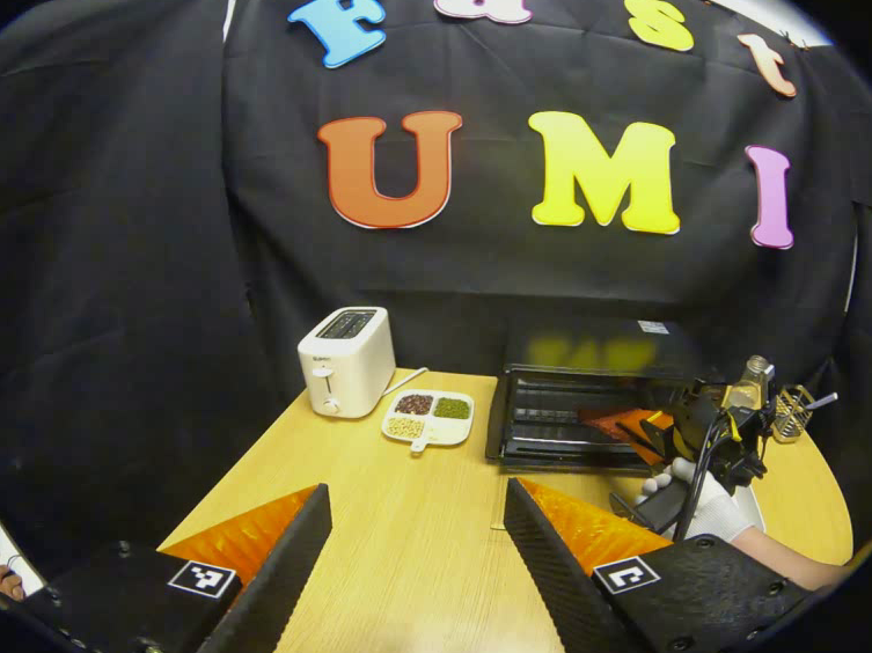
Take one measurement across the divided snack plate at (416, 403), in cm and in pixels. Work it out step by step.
True size ≈ 15.0 cm
Edges: (383, 418), (472, 424)
Size in pixels = √((472 - 383)² + (424 - 418)²) = 89 px
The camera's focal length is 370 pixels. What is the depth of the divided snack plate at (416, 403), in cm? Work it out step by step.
Distance = focal length × true size / size in pixels = 370 × 15.0 / 89 = 62.4 cm
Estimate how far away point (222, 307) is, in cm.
75.4
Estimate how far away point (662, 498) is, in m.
0.266
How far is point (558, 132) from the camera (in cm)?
60.9
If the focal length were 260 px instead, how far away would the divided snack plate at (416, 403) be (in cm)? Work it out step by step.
Distance = focal length × true size / size in pixels = 260 × 15.0 / 89 = 43.8 cm
